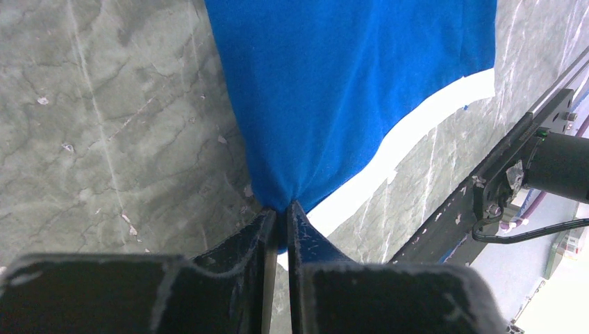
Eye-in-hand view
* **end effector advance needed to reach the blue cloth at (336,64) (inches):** 1.8
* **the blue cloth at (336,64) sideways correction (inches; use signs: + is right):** +1.0
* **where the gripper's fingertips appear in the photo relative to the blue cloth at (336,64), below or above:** below
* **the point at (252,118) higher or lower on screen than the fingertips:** higher
